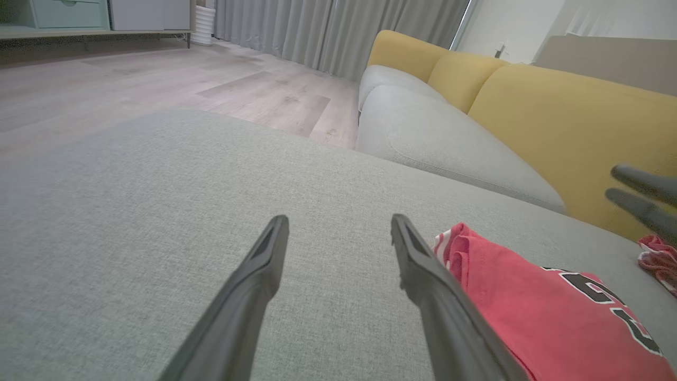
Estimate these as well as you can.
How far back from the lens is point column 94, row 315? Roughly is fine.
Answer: Relative to the camera, point column 94, row 315 sits at a depth of 0.15 meters.
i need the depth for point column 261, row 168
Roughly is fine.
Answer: The range from the camera to point column 261, row 168 is 0.32 meters.
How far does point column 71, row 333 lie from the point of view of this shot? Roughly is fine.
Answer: The range from the camera to point column 71, row 333 is 0.14 meters.
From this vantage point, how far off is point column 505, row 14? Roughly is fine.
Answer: The depth of point column 505, row 14 is 2.07 meters.
